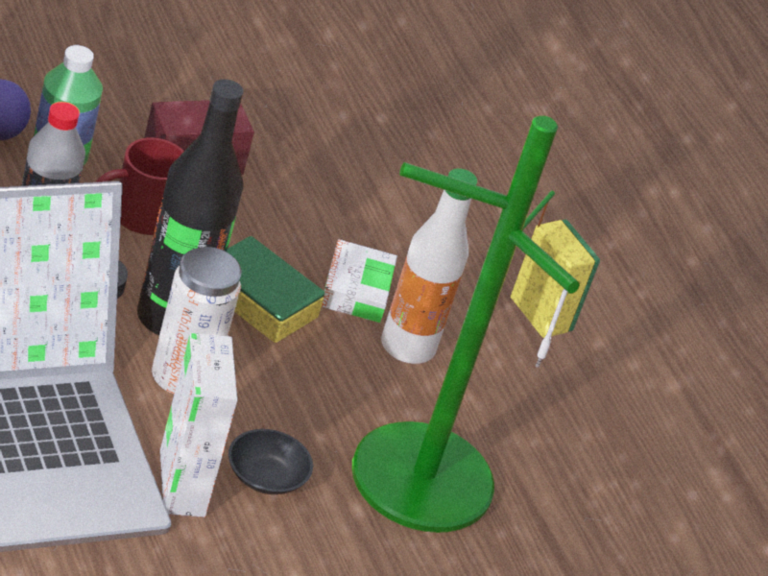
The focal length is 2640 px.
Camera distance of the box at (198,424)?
about 2.46 meters
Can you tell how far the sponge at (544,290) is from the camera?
about 2.57 meters
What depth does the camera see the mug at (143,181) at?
about 2.79 meters
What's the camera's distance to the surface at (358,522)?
about 2.59 meters
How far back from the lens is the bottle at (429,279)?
about 2.71 meters
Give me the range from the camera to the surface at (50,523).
about 2.48 meters
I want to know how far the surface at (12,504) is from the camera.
about 2.49 meters
